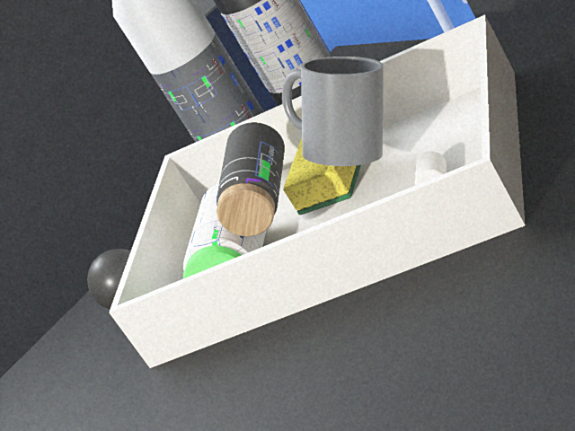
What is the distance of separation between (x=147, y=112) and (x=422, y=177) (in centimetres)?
77.6

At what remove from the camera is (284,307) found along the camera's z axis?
1303mm

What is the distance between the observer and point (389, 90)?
149.4 centimetres

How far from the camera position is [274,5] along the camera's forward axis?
1596 mm

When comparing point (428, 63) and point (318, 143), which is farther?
point (428, 63)

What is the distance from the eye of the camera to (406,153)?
144.3 cm

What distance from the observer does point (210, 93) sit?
5.142 feet

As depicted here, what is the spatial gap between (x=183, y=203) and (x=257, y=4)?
0.811 ft

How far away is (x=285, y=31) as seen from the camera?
1.610m

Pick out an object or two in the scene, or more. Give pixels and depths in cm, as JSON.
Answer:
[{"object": "mug", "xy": [339, 109], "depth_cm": 135.8}, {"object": "cylinder", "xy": [429, 167], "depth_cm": 133.1}]

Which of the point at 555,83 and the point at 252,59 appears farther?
the point at 252,59

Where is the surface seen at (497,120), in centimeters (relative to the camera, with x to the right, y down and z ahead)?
(19.7, -8.9, 128.8)

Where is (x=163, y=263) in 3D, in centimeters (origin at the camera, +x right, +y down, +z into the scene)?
(-13.1, 5.1, 145.8)

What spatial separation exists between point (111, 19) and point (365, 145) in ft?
2.354

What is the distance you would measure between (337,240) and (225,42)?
2.062m

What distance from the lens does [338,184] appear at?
4.656 feet

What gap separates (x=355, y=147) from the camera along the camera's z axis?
137.2 centimetres

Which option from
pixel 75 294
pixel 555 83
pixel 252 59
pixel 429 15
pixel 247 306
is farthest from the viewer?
pixel 429 15
